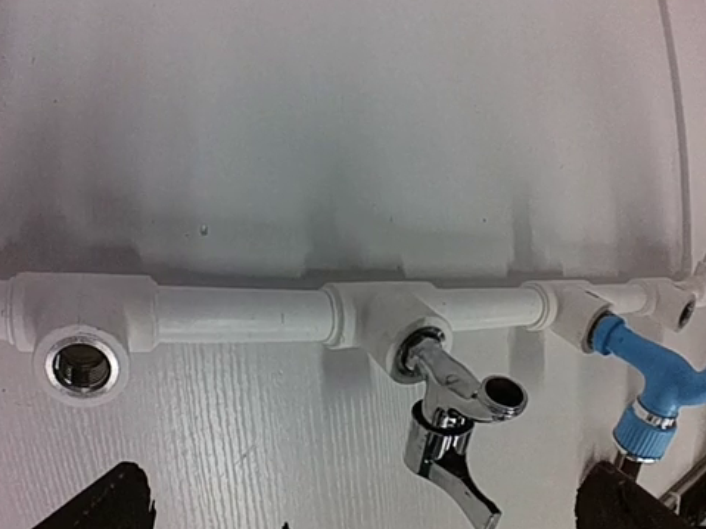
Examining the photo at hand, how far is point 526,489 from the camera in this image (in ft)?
1.17

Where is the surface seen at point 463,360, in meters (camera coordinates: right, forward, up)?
(0.072, 0.320, -0.063)

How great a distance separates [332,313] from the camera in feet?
0.80

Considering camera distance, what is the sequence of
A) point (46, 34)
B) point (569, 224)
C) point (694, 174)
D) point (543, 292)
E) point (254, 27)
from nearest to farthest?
point (46, 34), point (254, 27), point (543, 292), point (569, 224), point (694, 174)

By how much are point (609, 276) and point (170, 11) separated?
15.52 inches

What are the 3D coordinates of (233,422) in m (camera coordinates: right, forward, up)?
(-0.062, 0.247, -0.082)

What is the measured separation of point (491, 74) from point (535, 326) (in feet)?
0.59

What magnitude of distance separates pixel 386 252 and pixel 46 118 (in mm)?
199

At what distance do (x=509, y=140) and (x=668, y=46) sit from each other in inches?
14.03

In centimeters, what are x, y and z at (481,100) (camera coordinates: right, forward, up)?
(8.9, 32.9, 11.3)

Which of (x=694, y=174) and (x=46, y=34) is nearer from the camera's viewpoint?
(x=46, y=34)

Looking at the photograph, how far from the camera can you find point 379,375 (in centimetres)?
28.9

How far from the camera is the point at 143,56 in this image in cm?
22.3

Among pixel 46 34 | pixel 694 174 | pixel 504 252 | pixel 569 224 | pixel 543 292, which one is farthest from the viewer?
pixel 694 174

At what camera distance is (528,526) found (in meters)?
0.36

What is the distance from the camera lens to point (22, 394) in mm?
197

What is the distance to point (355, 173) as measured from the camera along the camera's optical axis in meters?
0.28

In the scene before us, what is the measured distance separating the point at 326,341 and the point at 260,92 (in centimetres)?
13.5

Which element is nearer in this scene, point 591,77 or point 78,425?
point 78,425

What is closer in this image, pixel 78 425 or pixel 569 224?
pixel 78 425

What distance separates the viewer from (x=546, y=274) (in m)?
0.36

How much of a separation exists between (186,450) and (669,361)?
0.28m

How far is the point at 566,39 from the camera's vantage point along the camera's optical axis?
0.38 meters
